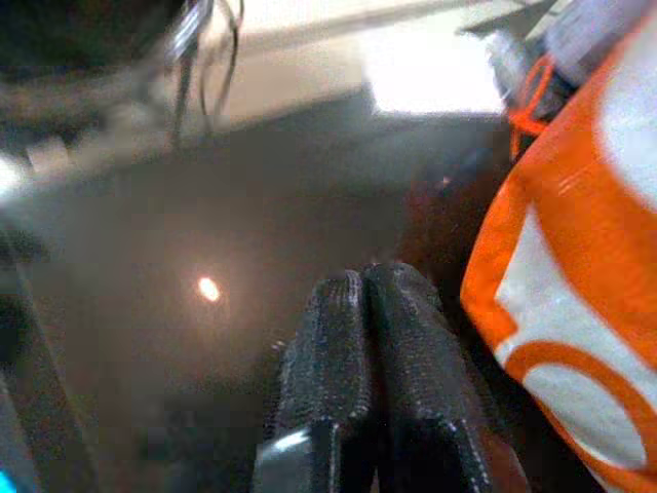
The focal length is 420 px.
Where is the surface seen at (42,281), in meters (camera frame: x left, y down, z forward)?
(0.099, 0.014, 0.143)

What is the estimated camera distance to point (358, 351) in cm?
6.4

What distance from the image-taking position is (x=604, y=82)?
0.136 metres

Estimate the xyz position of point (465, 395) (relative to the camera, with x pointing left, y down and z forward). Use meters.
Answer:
(-0.019, 0.022, 0.059)

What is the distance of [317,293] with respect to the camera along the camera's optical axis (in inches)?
3.18

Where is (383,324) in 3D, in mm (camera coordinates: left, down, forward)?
(-9, 14, 72)

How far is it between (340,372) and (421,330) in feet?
0.052

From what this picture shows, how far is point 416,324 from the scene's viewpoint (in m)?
0.068

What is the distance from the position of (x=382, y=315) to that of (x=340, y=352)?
0.044 feet

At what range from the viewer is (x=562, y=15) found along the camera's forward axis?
23.5 centimetres

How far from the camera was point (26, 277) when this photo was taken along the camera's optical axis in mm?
143

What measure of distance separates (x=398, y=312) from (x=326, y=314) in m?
0.012

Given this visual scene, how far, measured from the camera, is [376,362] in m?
0.066

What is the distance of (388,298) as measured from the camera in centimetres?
7.6

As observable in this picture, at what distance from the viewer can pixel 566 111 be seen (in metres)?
0.151

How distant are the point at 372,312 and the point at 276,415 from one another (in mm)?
26
